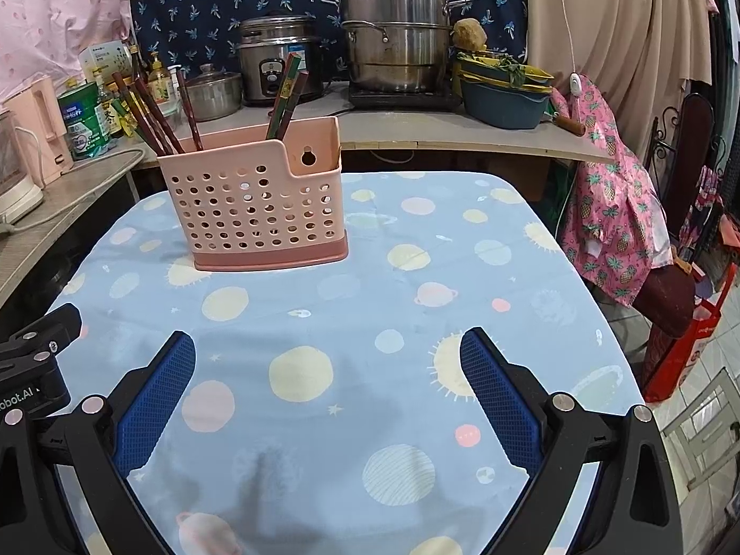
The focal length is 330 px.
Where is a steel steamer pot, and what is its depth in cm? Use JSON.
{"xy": [395, 11], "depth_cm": 59.3}
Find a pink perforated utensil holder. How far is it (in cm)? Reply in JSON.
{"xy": [257, 203], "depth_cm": 31.9}
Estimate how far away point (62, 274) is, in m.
0.496
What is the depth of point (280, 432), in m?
0.211
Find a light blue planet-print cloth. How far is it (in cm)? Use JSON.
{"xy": [327, 440], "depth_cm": 20.5}
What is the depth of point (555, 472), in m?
0.042
